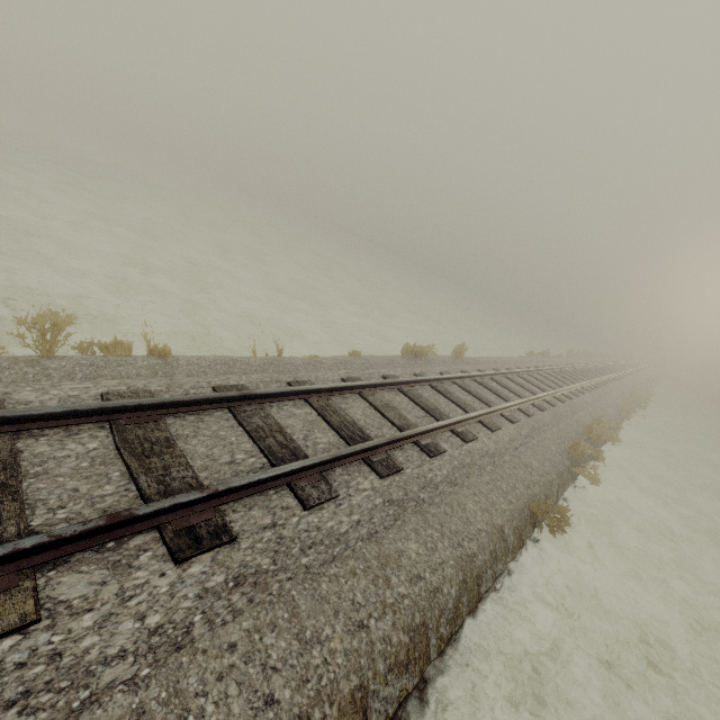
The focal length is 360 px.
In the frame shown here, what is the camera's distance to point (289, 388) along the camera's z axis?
5926 mm

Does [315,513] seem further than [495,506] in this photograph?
No

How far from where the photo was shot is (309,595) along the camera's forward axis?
11.1ft

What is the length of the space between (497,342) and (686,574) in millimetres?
21504

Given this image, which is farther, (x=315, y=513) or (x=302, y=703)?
(x=315, y=513)

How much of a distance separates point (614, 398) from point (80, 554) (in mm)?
24028

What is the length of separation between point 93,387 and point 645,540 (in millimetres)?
12645

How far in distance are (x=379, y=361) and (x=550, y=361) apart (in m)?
17.5

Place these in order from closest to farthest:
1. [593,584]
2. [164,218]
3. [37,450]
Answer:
[37,450]
[593,584]
[164,218]

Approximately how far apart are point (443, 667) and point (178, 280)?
12795 mm

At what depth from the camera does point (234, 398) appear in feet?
17.1

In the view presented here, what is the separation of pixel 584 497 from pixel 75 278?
1479cm

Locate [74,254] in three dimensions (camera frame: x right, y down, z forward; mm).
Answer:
(-8485, -3130, 10711)

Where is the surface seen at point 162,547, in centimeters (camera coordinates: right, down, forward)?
(-170, 162, 311)

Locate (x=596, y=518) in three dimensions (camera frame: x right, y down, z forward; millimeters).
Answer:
(6229, 4157, 9469)

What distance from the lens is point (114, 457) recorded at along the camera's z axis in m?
3.71

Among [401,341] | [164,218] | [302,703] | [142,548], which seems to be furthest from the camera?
[164,218]

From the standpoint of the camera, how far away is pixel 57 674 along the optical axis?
7.30ft

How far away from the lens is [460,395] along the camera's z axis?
9805 millimetres
